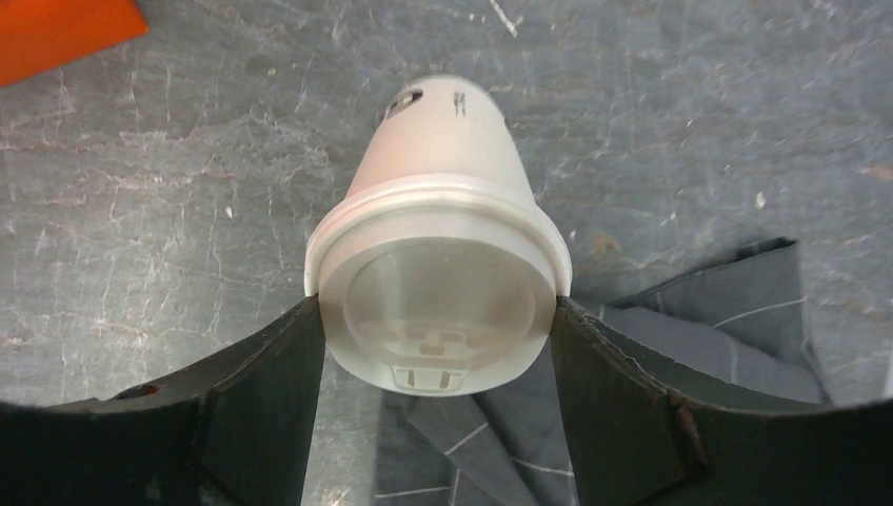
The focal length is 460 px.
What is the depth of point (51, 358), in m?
0.210
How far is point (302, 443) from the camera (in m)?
0.119
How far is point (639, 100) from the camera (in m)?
0.285
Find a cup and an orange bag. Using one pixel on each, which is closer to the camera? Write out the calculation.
Cup: pixel (438, 264), depth ≈ 13.0 cm
Orange bag: pixel (100, 25), depth ≈ 19.9 cm
Comparison: 13.0 < 19.9
Closer: cup
